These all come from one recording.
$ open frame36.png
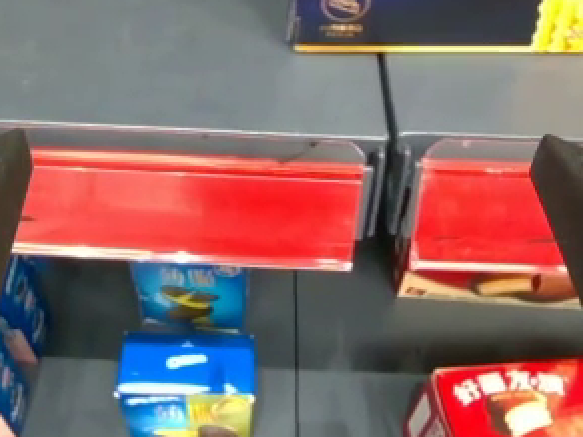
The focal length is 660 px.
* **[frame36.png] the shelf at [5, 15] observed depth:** 0.248 m
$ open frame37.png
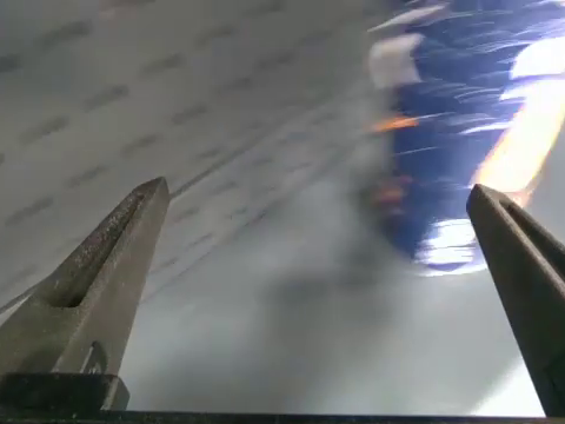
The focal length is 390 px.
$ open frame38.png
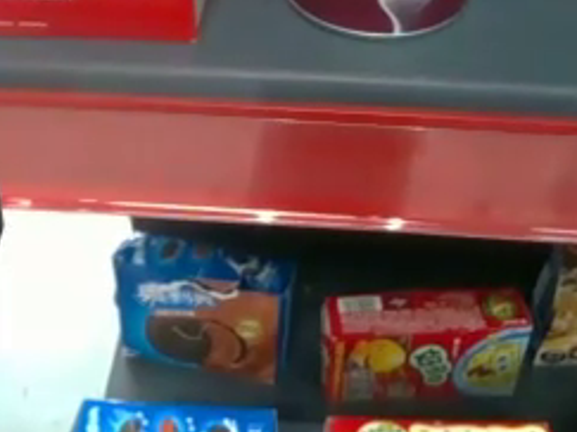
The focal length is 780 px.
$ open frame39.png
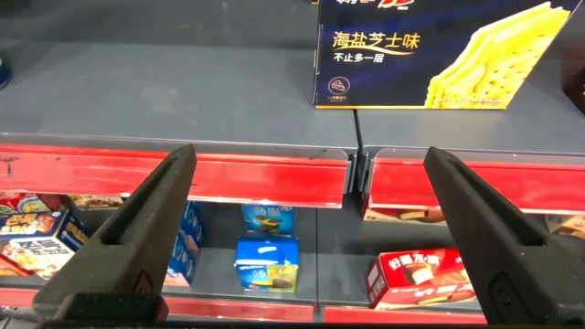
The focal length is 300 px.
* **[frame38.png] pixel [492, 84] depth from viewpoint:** 0.244 m
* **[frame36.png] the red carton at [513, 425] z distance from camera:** 0.473 m
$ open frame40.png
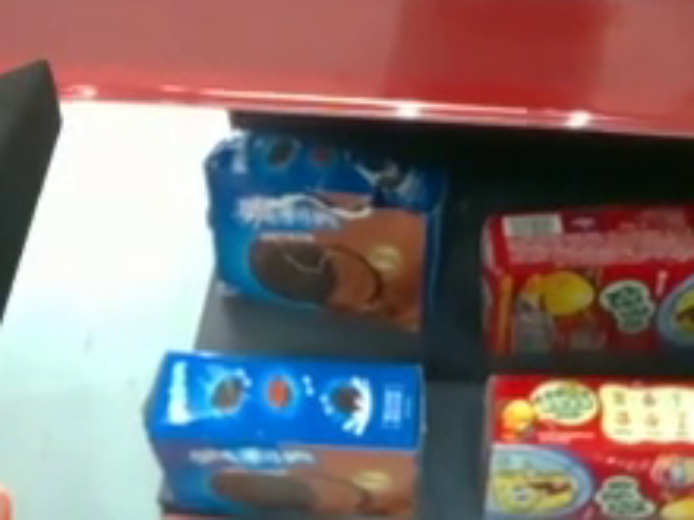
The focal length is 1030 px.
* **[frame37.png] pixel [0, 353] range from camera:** 0.069 m
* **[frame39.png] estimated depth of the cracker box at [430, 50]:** 0.207 m
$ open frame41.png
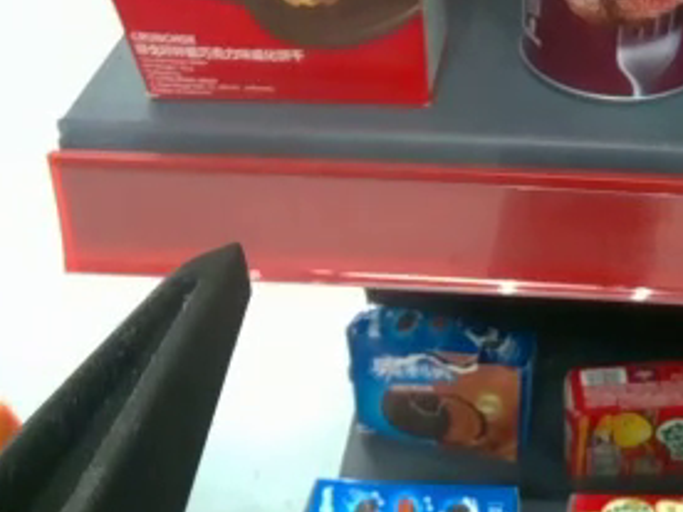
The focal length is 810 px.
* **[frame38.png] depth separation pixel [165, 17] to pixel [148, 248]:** 0.343 m
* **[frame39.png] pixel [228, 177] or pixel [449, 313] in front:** Pixel [228, 177]
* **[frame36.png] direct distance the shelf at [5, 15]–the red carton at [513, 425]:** 0.414 m
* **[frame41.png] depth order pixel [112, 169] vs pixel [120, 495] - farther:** Pixel [112, 169]
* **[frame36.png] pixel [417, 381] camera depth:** 0.592 m
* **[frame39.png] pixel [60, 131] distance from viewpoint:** 0.230 m
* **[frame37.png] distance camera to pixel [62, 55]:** 0.127 m
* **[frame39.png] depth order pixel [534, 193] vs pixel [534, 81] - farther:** Pixel [534, 81]
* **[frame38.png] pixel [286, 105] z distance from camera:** 0.242 m
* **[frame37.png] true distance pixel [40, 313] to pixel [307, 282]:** 0.145 m
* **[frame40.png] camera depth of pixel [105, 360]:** 1.203 m
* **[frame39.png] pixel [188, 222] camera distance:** 0.534 m
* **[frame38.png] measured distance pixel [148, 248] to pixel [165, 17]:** 0.361 m
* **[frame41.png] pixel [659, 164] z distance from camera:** 0.232 m
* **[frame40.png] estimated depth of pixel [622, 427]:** 0.490 m
